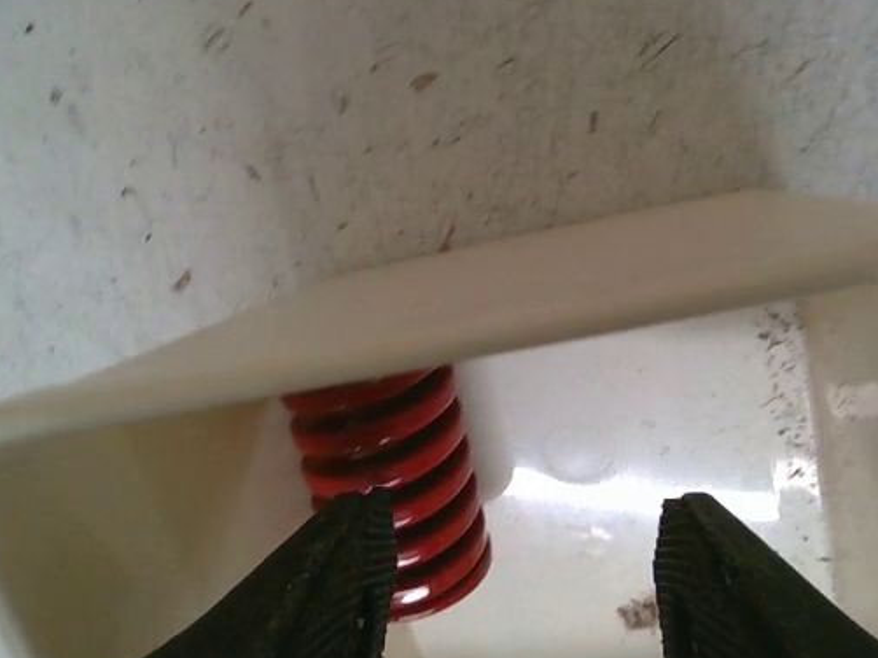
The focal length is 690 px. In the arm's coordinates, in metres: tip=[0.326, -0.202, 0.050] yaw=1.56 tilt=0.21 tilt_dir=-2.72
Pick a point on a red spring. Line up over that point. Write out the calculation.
Red spring: pixel (389, 433)
Where the gripper would land: (551, 411)
Gap right in the picture ≈ -0.023 m
Gap up in the picture ≈ 0.008 m, after correcting for the viewing angle (in raw pixels, the point is below the landing spot)
Picture right, in the arm's axes = (cos(yaw), sin(yaw)) = (cos(1.56), sin(1.56)) = (0.011, 1.000)
Picture up, in the arm's axes = (-sin(yaw), cos(yaw)) = (-1.000, 0.011)
Move = gap right × picture right + gap up × picture up = -0.023 × (0.011, 1.000) + 0.008 × (-1.000, 0.011) = (-0.008, -0.023) m
Target = tip + move = (0.326, -0.202) + (-0.008, -0.023) = (0.318, -0.225) m
Distance to move = √((-0.008)² + (-0.023)²) = 0.024 m
Lined up before moving (within 0.02 m)? 0.024 ≥ 0.02, so no
